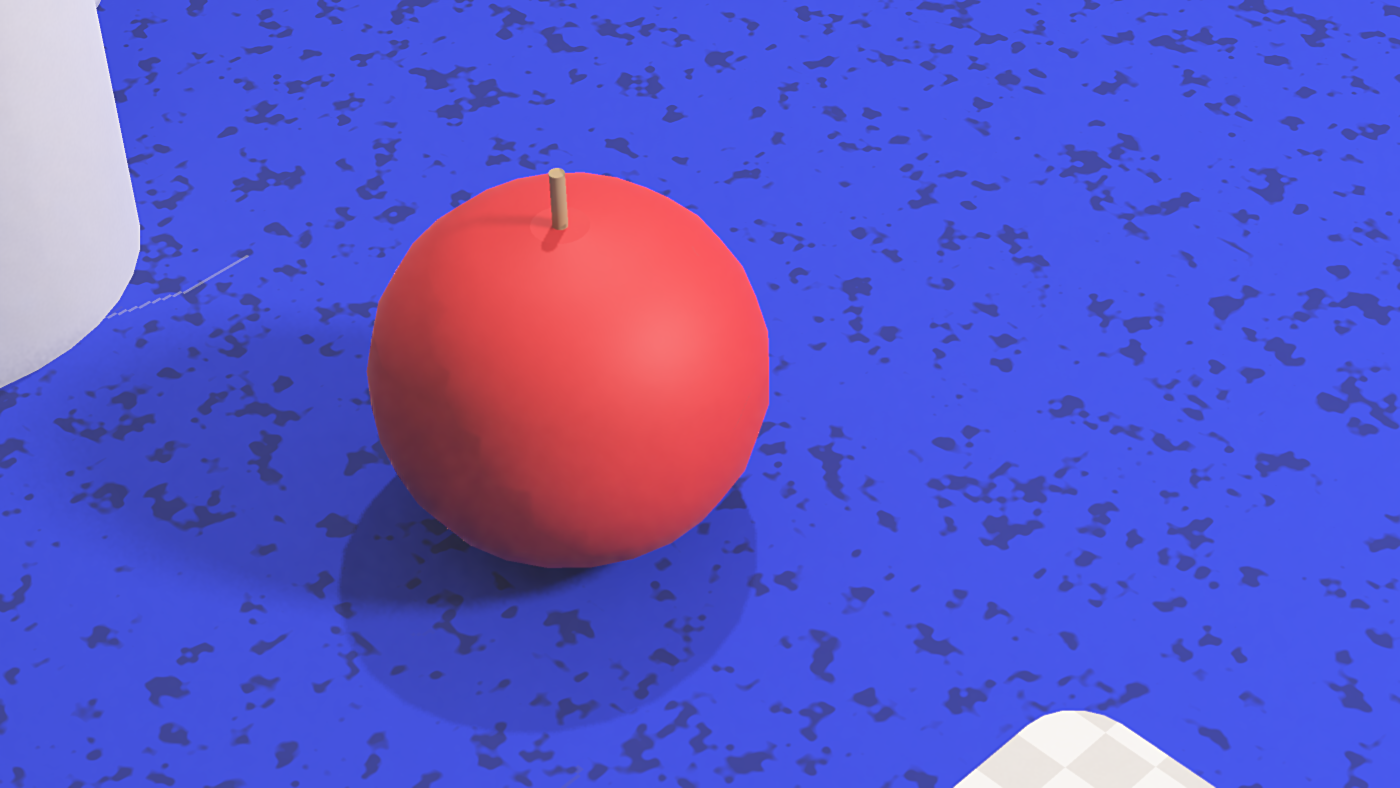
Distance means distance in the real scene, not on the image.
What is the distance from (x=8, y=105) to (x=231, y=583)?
0.089m

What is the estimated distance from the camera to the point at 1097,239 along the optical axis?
0.505 metres

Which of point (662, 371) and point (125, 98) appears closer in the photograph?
point (662, 371)

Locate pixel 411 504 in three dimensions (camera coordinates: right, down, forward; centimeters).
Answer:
(-4.9, 1.9, 45.4)

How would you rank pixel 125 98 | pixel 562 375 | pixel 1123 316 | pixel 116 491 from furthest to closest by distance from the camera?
1. pixel 125 98
2. pixel 1123 316
3. pixel 116 491
4. pixel 562 375

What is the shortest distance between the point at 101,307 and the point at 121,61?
8.3 cm

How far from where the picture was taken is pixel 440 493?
0.416 metres

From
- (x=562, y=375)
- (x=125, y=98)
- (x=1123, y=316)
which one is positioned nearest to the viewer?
(x=562, y=375)

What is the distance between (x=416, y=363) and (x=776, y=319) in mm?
98

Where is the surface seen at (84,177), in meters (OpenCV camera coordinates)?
(-0.110, -0.039, 0.474)

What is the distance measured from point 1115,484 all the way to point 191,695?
0.159 metres

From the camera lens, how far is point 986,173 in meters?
0.520

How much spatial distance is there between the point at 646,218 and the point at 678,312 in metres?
0.018

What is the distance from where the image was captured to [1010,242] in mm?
504

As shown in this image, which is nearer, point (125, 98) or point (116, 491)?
point (116, 491)

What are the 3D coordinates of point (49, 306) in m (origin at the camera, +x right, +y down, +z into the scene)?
(-0.117, -0.016, 0.477)

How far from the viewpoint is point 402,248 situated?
19.93 inches

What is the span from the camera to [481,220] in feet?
1.371

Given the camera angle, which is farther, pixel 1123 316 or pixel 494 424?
pixel 1123 316

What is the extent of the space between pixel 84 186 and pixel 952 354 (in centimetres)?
15.8

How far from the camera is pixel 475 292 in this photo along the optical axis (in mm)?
408

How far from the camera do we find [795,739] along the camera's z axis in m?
0.414

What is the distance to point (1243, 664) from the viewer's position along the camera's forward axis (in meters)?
0.424
